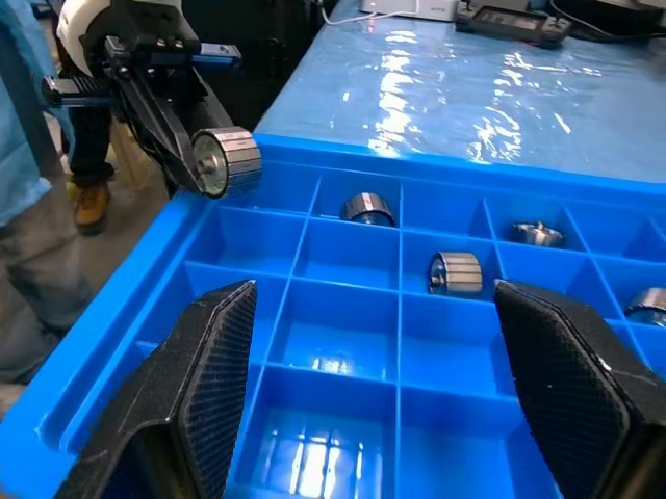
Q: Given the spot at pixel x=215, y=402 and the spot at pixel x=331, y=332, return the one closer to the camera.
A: the spot at pixel x=215, y=402
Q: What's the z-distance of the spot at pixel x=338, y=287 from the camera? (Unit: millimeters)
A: 203 millimeters
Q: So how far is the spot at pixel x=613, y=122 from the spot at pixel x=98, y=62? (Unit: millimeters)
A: 544 millimeters
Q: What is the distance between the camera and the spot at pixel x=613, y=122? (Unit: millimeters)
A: 492 millimeters
